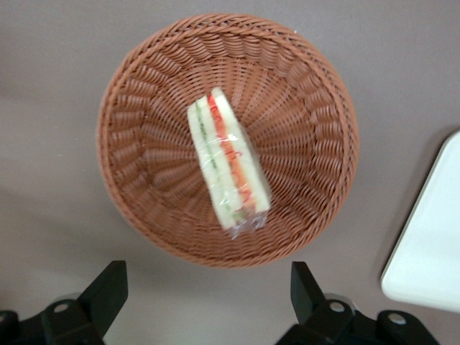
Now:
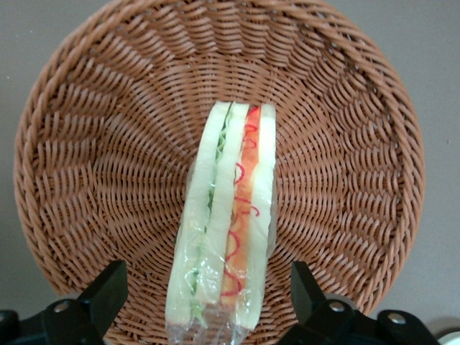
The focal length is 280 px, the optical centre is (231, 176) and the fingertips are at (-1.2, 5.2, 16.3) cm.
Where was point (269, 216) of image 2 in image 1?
[249, 153]
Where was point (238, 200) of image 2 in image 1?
[228, 154]
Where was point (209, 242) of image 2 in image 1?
[224, 183]
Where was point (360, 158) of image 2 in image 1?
[311, 100]
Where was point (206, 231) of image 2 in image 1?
[220, 179]
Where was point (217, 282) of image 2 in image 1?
[236, 198]
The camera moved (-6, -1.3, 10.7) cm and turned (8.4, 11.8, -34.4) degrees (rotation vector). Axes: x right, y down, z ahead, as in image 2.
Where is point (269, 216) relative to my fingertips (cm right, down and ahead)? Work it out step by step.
Match in image 1: (249, 153)
Lens distortion: small
Without the rotation = (249, 153) rotated by (-8.4, -11.8, 34.4) degrees = (192, 189)
Shift in x = 192 - 269 = -77 px
Pixels from centre = 192 - 231 = -39 px
Depth = (focal length * move right - pixels from centre * move ahead) / shift = (280 * (-6) - (-39) * 10.7) / (-77) = (-1680 - (-417.3)) / (-77) = -1262.7 / (-77) = 16.4 cm
Right of the camera = (x - centre x) * depth / focal length = (269 - 231) * 16.4 / 280 = 2.2 cm
Down from the camera = (y - centre y) * depth / focal length = (216 - 176) * 16.4 / 280 = 2.3 cm
Offset = (right, down, depth) - fingertips = (2.2, 2.3, 16.4) - (-1.2, 5.2, 16.3) = (3.4, -2.9, 0.1) cm
If I closed now, would that point be between the fingertips? no
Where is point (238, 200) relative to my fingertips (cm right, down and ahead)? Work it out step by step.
Match in image 1: (228, 154)
Lens distortion: small
Without the rotation = (228, 154) rotated by (-8.4, -11.8, 34.4) degrees = (174, 178)
Shift in x = 174 - 238 = -64 px
Pixels from centre = 174 - 231 = -57 px
Depth = (focal length * move right - pixels from centre * move ahead) / shift = (280 * (-6) - (-57) * 10.7) / (-64) = (-1680 - (-609.9)) / (-64) = -1070.1 / (-64) = 16.7 cm
Right of the camera = (x - centre x) * depth / focal length = (238 - 231) * 16.7 / 280 = 0.4 cm
Down from the camera = (y - centre y) * depth / focal length = (200 - 176) * 16.7 / 280 = 1.4 cm
Offset = (right, down, depth) - fingertips = (0.4, 1.4, 16.7) - (-1.2, 5.2, 16.3) = (1.6, -3.8, 0.4) cm
If I closed now, would that point be between the fingertips? no
